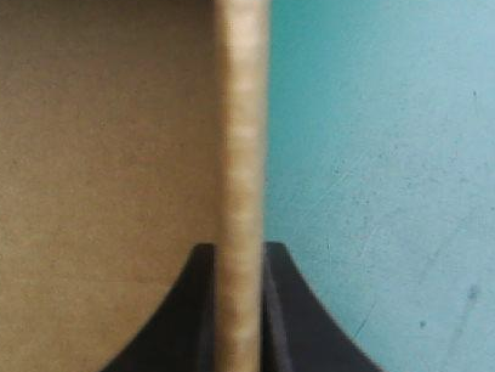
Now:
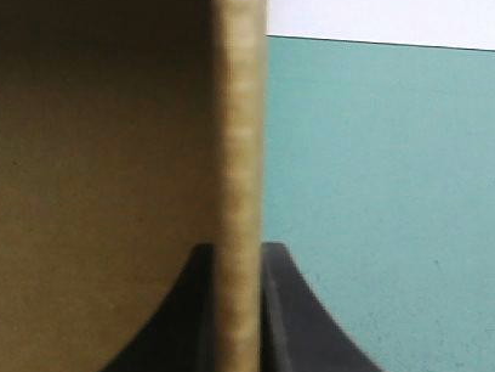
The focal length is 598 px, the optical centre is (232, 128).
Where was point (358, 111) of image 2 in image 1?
out of view
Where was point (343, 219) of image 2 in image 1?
[387, 41]
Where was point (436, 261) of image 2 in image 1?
[464, 90]
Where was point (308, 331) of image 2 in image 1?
on the gripper
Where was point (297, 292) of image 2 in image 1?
on the gripper
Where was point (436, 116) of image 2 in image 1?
out of view
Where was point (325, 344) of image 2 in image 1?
on the gripper
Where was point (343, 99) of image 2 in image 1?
out of view
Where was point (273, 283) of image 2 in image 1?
on the gripper
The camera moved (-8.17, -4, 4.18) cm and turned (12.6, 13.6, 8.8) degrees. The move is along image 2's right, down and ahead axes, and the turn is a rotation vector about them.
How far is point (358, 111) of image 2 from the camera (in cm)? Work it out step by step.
In image 1: out of view, so can't triangulate
Depth by eye: about 51.9 cm
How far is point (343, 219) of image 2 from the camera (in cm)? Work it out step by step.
In image 1: (387, 41)
Lens distortion: small
Corrected for the turn = (387, 41) rotated by (-12.6, -13.6, -8.8) degrees = (236, 163)
Disparity in x = 236 - 343 = -107 px
Pixels from centre = 236 - 232 = 4 px
Depth = (focal length * move right - pixels from centre * move ahead) / disparity = (598 * (-8.17) - 4 * 4.18) / (-107) = (-4885.66 - 16.72) / (-107) = -4902.38 / (-107) = 45.8 cm
